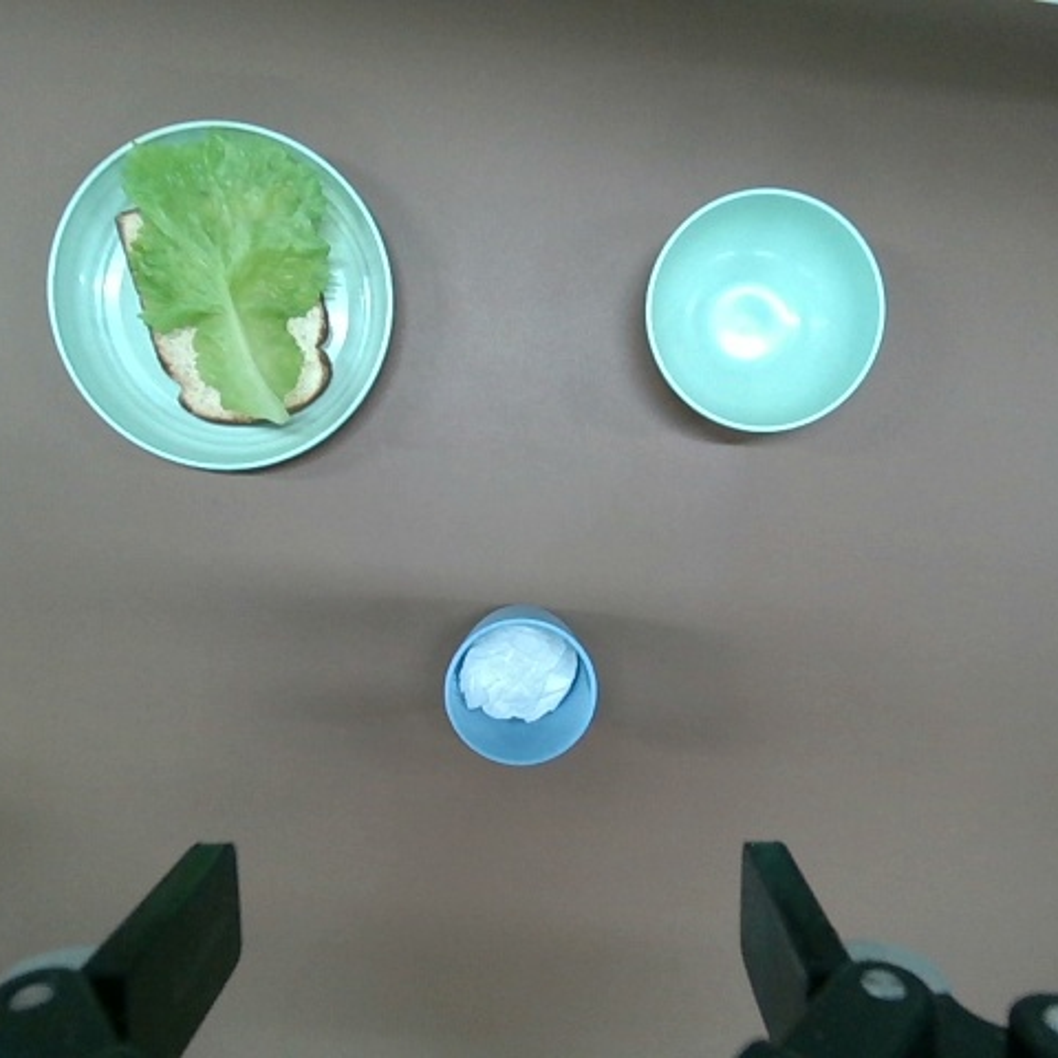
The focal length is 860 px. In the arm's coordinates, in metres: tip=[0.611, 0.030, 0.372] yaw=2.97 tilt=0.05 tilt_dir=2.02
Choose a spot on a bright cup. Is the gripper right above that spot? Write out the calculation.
Bright cup: at (519, 743)
Going straight down, the gripper lands at: (514, 561)
Gap right in the picture ≈ 0.002 m
Gap up in the picture ≈ -0.091 m
Picture right, in the arm's axes = (cos(yaw), sin(yaw)) = (cos(2.97), sin(2.97)) = (-0.985, 0.171)
Picture up, in the arm's axes = (-sin(yaw), cos(yaw)) = (-0.171, -0.985)
Move = gap right × picture right + gap up × picture up = 0.002 × (-0.985, 0.171) + (-0.091) × (-0.171, -0.985) = (0.014, 0.090) m
Goal = tip + move = (0.611, 0.030) + (0.014, 0.090) = (0.625, 0.120) m
Distance to move = √(0.014² + 0.090²) = 0.091 m
Lined up (within 0.02 m)? 0.091 ≥ 0.02, so no
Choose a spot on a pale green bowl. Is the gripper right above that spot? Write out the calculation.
Pale green bowl: at (768, 307)
Going straight down, the gripper lands at: (514, 561)
Gap right in the picture ≈ 0.157 m
Gap up in the picture ≈ 0.154 m
Picture right, in the arm's axes = (cos(yaw), sin(yaw)) = (cos(2.97), sin(2.97)) = (-0.985, 0.171)
Picture up, in the arm's axes = (-sin(yaw), cos(yaw)) = (-0.171, -0.985)
Move = gap right × picture right + gap up × picture up = 0.157 × (-0.985, 0.171) + 0.154 × (-0.171, -0.985) = (-0.181, -0.125) m
Goal = tip + move = (0.611, 0.030) + (-0.181, -0.125) = (0.430, -0.095) m
Distance to move = √((-0.181)² + (-0.125)²) = 0.220 m
Lined up (within 0.02 m)? 0.220 ≥ 0.02, so no
